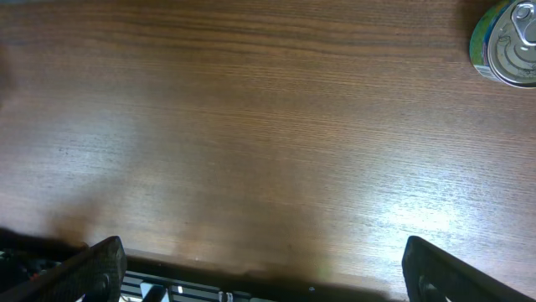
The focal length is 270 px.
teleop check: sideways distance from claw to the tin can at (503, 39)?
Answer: It's 7.3 inches to the right.
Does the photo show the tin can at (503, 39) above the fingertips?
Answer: Yes.
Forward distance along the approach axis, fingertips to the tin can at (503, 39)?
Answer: The tin can at (503, 39) is 6.2 inches ahead.
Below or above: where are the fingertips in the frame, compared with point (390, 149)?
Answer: The fingertips appear below point (390, 149) in the frame.
